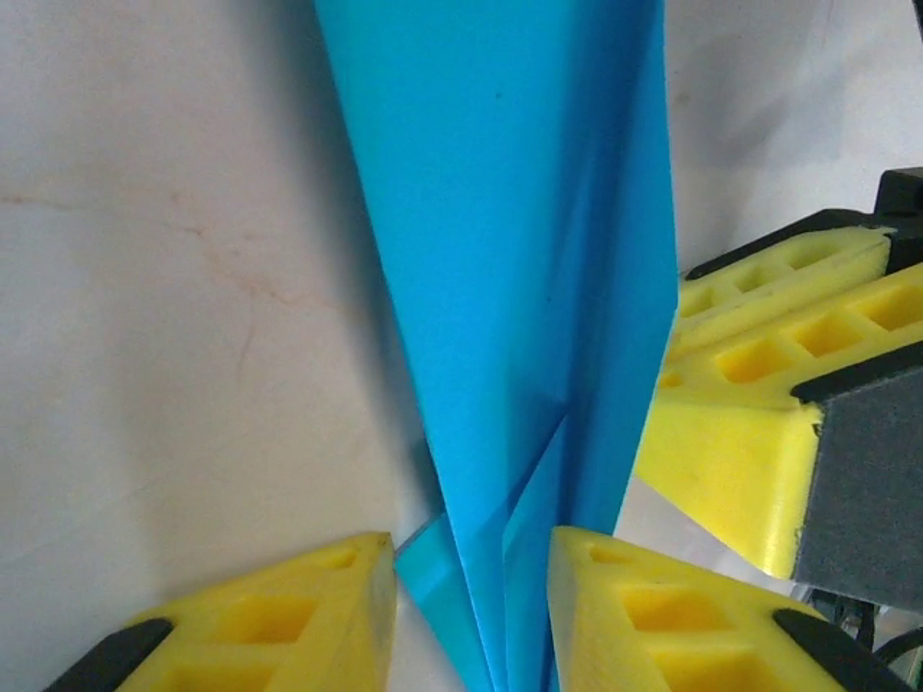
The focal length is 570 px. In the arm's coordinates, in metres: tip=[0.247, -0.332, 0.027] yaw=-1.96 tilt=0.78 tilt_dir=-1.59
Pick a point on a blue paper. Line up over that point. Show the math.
Blue paper: pixel (508, 121)
Spot straight below the gripper: (436, 535)
Offset right in the picture ≈ 0.014 m
Offset up in the picture ≈ 0.071 m
Picture right, in the arm's axes = (cos(yaw), sin(yaw)) = (cos(-1.96), sin(-1.96)) = (-0.379, -0.925)
Picture up, in the arm's axes = (-sin(yaw), cos(yaw)) = (0.925, -0.379)
Move = offset right × picture right + offset up × picture up = 0.014 × (-0.379, -0.925) + 0.071 × (0.925, -0.379) = (0.060, -0.040) m
New position = tip + move = (0.247, -0.332) + (0.060, -0.040) = (0.307, -0.372) m
Length of the move = √(0.060² + (-0.040)²) = 0.072 m
Lined up before moving (within 0.02 m)? 0.072 ≥ 0.02, so no
